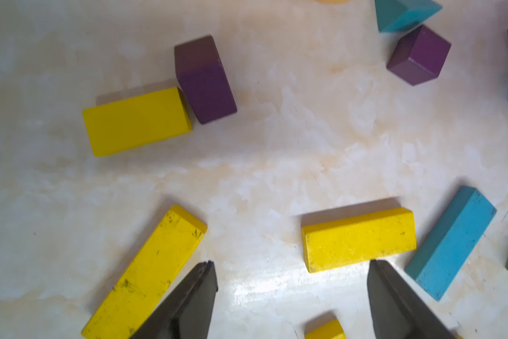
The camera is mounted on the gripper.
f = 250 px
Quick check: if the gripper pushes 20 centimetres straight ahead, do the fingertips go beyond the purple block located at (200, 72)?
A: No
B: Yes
B
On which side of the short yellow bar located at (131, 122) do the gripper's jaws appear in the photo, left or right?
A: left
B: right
B
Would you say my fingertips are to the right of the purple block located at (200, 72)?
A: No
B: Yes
B
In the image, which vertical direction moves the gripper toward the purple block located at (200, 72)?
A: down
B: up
B
